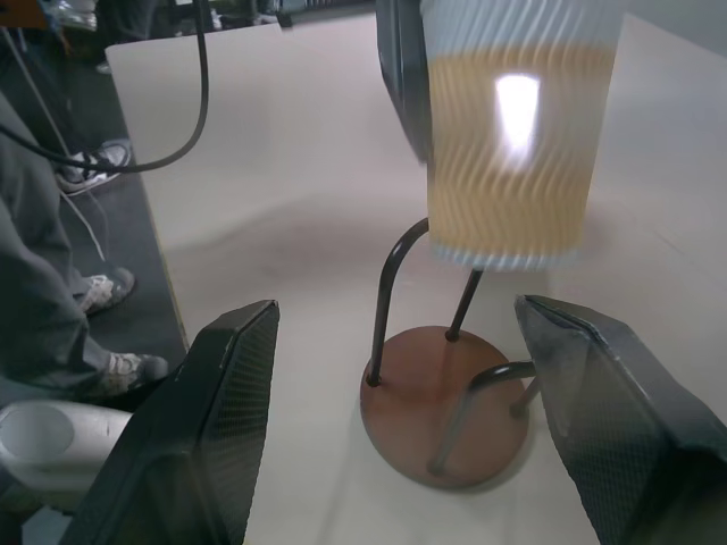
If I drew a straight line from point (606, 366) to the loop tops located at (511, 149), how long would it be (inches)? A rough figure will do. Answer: 3in or so.
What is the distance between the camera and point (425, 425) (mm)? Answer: That's 273mm.
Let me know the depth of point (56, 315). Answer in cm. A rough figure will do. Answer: Roughly 86cm.
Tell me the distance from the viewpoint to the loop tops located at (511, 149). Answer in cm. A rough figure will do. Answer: The depth is 13cm.
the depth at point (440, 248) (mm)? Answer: That's 157mm.
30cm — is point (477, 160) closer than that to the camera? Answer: yes
